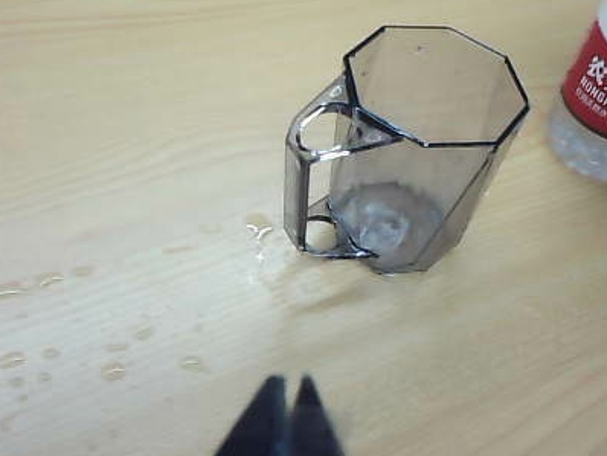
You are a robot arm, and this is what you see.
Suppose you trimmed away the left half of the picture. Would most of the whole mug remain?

yes

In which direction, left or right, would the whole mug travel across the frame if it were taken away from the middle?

right

